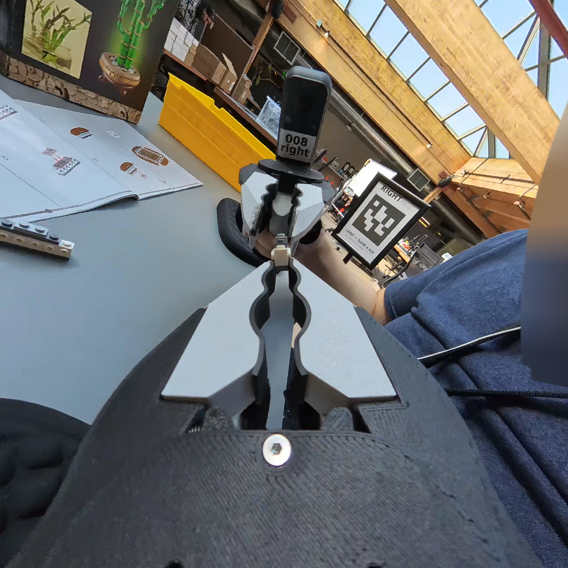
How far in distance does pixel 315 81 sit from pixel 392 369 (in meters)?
0.255

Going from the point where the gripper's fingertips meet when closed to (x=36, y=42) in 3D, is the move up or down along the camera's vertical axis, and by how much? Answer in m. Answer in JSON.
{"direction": "up", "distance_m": 0.293}

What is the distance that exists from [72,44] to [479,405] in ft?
2.064

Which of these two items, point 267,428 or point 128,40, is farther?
point 128,40

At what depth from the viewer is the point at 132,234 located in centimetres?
25.6

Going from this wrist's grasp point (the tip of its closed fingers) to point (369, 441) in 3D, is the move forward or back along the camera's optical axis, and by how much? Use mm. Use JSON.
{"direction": "back", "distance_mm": 101}

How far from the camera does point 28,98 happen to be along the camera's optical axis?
30.3 cm

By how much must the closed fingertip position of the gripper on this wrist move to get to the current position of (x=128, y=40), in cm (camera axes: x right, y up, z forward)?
(-24.1, 36.4, 21.8)

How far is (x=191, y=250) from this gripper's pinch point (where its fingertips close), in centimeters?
19.2

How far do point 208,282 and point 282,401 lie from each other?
0.153 metres

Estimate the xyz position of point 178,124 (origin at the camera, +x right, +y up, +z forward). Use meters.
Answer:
(-0.244, 0.369, 0.549)

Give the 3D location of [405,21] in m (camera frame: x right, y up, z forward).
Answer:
(1.656, 3.576, 3.250)

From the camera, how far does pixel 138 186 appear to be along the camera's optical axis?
1.067 ft

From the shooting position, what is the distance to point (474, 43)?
10.536 ft

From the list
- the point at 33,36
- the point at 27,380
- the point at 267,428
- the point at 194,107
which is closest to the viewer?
the point at 27,380

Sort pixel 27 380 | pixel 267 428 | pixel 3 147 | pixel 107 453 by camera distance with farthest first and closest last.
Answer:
pixel 3 147 > pixel 267 428 > pixel 27 380 > pixel 107 453

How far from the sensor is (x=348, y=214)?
3.387 feet

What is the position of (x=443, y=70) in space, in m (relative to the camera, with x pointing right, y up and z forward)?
(2.317, 3.097, 3.453)

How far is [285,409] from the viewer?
23.5 cm

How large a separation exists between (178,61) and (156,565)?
374.9 cm

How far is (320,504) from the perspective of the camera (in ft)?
0.140

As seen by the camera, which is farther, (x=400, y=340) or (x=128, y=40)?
(x=128, y=40)

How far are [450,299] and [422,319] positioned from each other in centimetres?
4.2

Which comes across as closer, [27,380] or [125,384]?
[125,384]

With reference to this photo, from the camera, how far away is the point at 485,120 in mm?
3659

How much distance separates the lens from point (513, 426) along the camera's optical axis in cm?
16.4

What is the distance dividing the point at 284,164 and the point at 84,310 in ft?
0.770
